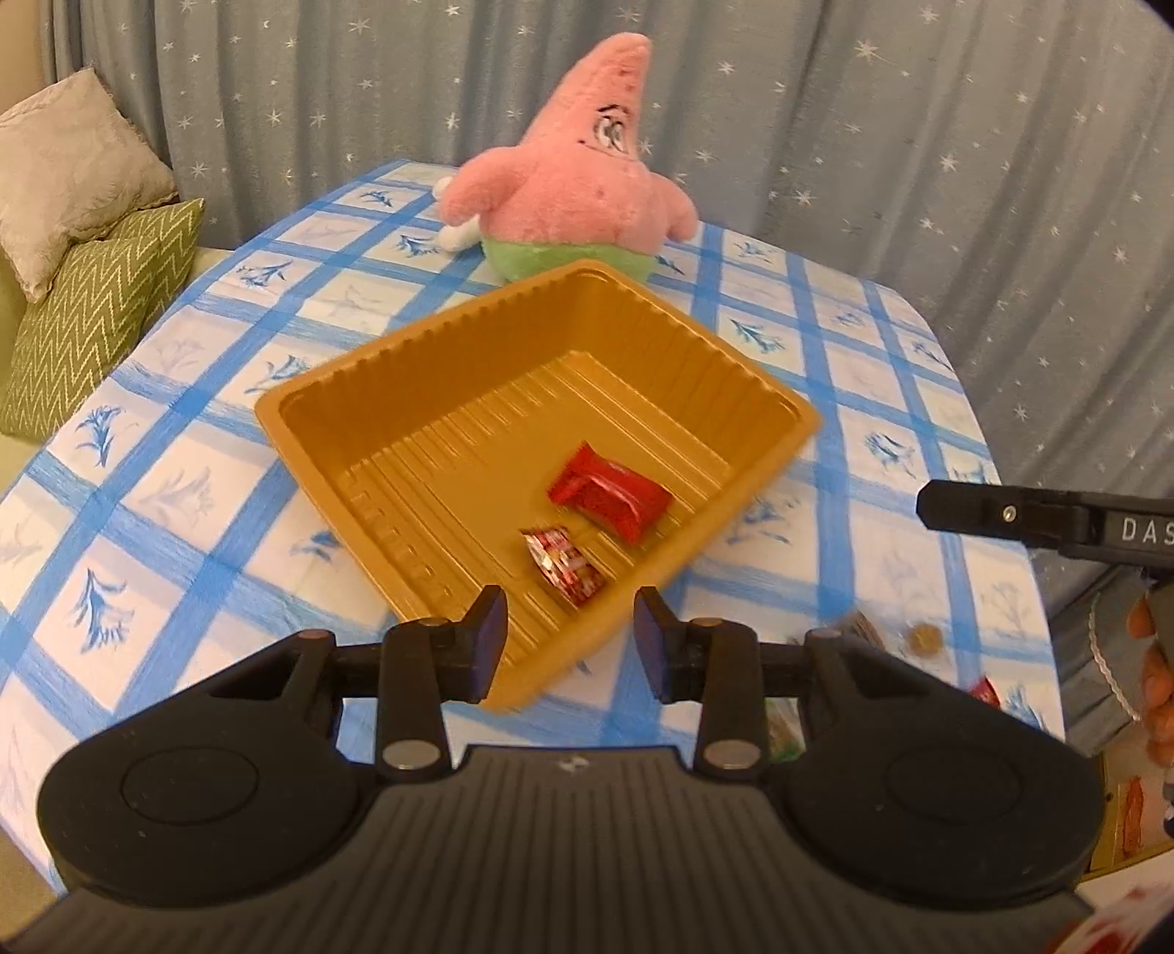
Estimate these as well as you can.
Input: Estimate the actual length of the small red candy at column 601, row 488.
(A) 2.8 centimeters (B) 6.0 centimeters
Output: (B)
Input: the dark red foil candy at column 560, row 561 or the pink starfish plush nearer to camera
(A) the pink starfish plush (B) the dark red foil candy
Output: (B)
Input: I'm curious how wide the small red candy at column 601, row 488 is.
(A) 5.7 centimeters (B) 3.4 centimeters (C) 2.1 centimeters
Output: (B)
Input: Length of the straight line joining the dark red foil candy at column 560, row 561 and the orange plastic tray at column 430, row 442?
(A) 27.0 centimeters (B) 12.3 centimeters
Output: (B)
